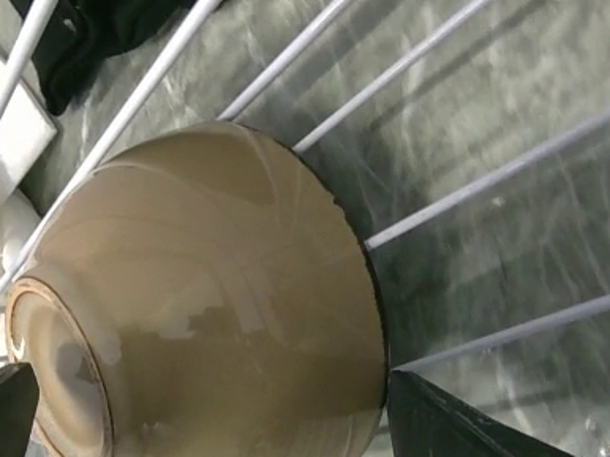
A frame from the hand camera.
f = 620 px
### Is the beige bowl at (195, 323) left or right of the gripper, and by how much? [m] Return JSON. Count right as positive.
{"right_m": -0.004}

